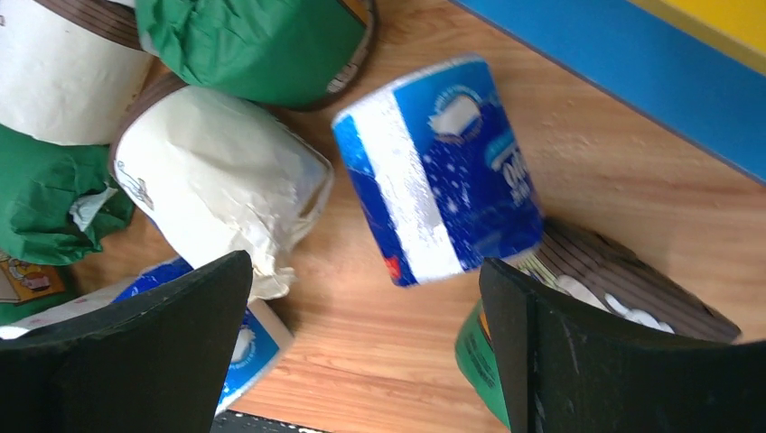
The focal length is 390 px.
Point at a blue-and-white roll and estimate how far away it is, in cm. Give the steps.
Location: (424, 134)
Opposite edges: (402, 77), (475, 268)
Size in the image = √((475 - 402)² + (268 - 77)²) = 204 px
True size ≈ 10.6 cm
Depth = focal length · true size / size in the image = 390 · 10.6 / 204 = 20.3 cm
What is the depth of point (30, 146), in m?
0.295
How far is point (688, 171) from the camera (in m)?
0.266
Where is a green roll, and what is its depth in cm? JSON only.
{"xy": [275, 51], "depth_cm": 20.8}
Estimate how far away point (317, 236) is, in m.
0.340
